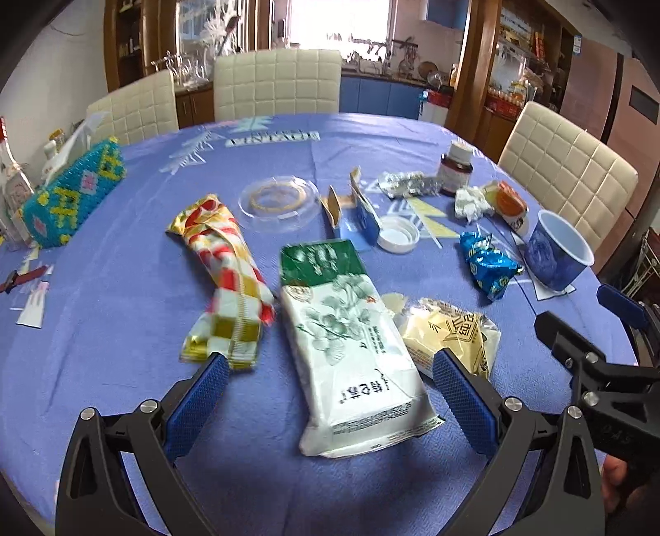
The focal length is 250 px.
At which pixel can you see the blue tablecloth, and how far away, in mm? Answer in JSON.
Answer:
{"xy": [124, 313], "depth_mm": 154}

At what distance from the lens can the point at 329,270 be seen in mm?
147

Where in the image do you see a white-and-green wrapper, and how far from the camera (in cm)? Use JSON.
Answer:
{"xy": [347, 330], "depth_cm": 12.9}

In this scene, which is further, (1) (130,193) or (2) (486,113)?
(2) (486,113)

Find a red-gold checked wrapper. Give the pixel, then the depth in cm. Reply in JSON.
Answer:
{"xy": [227, 272], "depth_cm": 13.0}

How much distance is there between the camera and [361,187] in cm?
28.3

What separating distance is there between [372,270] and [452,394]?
12.2cm

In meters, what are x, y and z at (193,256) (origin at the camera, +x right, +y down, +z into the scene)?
(-0.119, -0.021, 0.197)

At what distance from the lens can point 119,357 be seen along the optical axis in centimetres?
13.0

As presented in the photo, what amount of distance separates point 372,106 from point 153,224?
3.196 m

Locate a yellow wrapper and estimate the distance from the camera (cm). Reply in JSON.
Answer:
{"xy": [450, 334], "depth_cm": 13.6}

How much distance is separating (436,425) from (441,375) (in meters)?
0.032

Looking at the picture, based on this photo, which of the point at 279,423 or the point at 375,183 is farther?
the point at 375,183

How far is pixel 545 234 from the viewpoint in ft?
0.589

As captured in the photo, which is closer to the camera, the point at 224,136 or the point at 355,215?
the point at 355,215

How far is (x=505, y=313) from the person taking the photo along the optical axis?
174 mm

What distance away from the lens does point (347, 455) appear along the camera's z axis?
0.099 meters

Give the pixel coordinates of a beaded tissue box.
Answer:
[74, 194]

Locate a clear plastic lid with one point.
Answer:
(279, 202)

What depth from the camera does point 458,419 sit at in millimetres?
82

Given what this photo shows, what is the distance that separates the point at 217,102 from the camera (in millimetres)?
585

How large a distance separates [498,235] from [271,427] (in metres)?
0.292

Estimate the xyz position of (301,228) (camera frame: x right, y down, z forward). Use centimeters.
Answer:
(-2.6, -4.7, 22.5)
